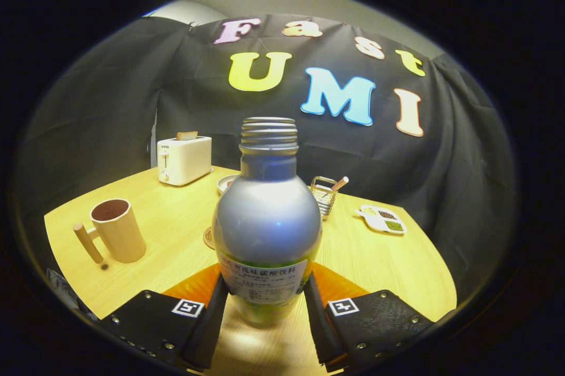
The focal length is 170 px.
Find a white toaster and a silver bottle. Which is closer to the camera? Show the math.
White toaster: pixel (183, 155), depth ≈ 50.9 cm
Silver bottle: pixel (267, 222), depth ≈ 7.4 cm
Depths: 7.4 < 50.9
Closer to the camera: silver bottle
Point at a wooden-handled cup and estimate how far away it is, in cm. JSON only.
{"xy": [125, 233], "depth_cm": 19.2}
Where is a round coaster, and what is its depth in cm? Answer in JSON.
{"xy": [206, 233], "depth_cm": 32.7}
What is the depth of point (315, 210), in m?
0.09
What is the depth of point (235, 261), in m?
0.08
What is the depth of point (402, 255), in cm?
28.5
